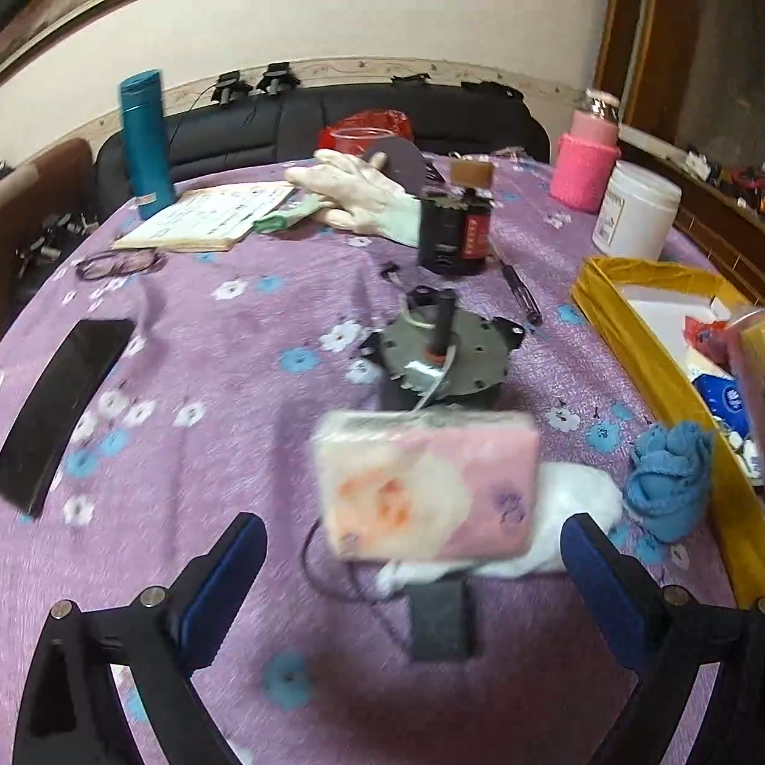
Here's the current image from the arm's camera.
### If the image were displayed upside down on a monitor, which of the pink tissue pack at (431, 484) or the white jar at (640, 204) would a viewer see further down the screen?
The white jar

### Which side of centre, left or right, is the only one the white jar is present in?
Right

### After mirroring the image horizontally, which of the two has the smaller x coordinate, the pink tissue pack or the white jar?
The white jar

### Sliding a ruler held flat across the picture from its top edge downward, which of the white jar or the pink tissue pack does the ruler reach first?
The white jar

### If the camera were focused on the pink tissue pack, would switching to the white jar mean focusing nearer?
No

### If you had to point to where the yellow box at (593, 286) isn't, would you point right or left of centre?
Left

